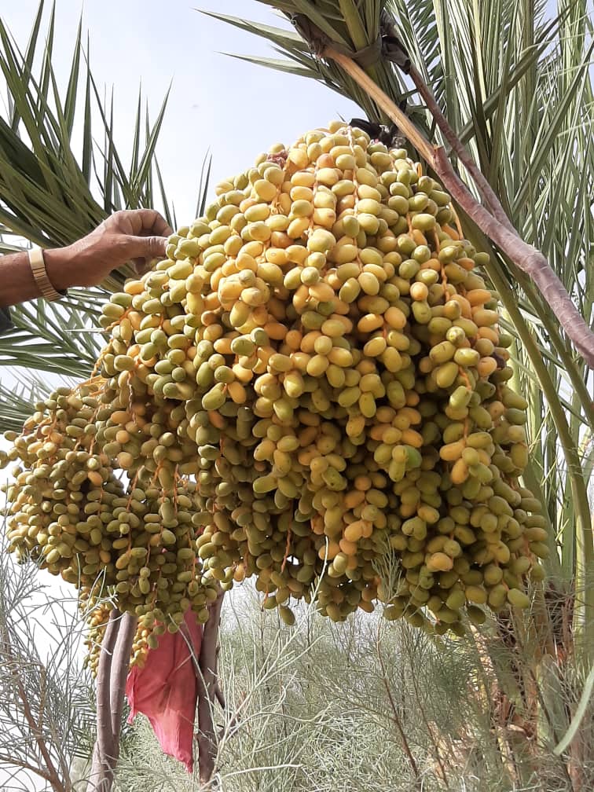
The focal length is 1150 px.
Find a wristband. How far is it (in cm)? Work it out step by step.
Location: (42, 275)
Endpoints: (31, 248), (52, 299)
Size in the image = √((52 − 31)² + (299 − 248)²) = 55 px
True size ≈ 6.3 cm
Distance = focal length × true size / size in the image = 1150 × 6.3 / 55 = 131.7 cm
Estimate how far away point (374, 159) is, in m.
1.092
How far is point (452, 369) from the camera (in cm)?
98.7
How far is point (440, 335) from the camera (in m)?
1.007
